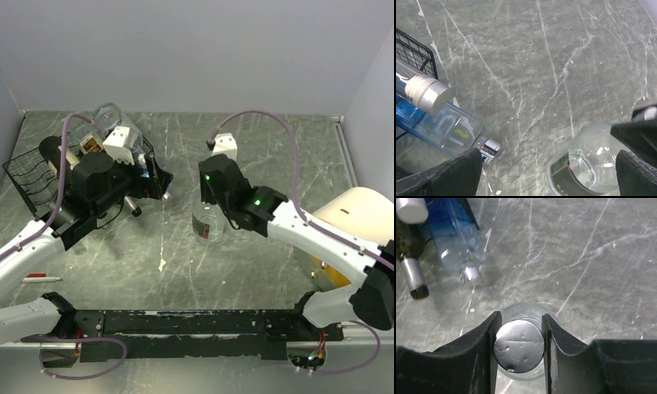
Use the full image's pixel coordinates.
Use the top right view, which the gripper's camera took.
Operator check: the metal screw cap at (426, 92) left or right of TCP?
left

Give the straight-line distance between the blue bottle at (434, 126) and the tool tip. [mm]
around 224 mm

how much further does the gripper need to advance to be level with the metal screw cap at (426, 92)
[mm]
around 84 mm

